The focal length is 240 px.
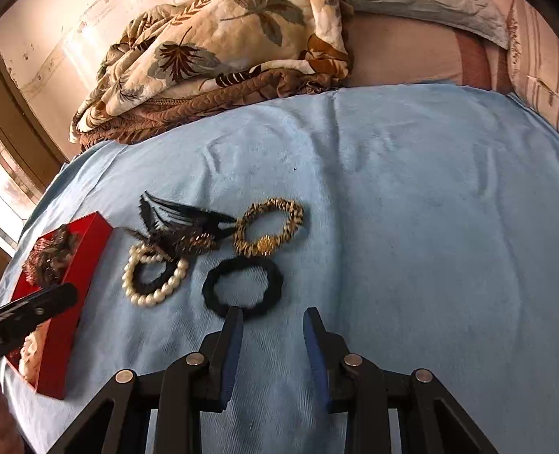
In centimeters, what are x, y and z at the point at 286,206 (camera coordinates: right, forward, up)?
(0.6, 19.9, 1.7)

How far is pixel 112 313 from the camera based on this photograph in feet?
0.586

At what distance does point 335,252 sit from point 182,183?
0.693ft

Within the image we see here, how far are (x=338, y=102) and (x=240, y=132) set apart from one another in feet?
0.513

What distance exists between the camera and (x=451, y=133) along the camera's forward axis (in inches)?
8.73

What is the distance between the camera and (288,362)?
0.123 metres

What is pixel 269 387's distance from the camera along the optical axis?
0.115 metres

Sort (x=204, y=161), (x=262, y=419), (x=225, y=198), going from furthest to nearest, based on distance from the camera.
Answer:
1. (x=204, y=161)
2. (x=225, y=198)
3. (x=262, y=419)

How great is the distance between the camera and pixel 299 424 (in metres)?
0.097

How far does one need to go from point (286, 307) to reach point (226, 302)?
0.145 feet

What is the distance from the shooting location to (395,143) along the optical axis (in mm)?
228

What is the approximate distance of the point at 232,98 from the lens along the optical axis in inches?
16.13

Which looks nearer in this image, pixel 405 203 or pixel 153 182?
pixel 405 203

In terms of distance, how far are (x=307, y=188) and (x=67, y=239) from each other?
11.62 inches

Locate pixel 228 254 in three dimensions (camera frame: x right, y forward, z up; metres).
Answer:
(-0.041, 0.189, -0.022)

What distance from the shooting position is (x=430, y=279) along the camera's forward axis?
0.132 m

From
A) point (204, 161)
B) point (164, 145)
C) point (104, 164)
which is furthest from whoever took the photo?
point (104, 164)

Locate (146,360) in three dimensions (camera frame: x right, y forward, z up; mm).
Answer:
(-102, 140, -100)

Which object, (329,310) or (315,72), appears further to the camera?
(315,72)

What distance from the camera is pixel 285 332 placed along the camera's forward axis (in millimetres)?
136

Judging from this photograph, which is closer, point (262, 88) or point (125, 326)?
point (125, 326)

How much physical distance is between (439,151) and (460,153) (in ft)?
0.089

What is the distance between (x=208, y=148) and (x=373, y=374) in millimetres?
329
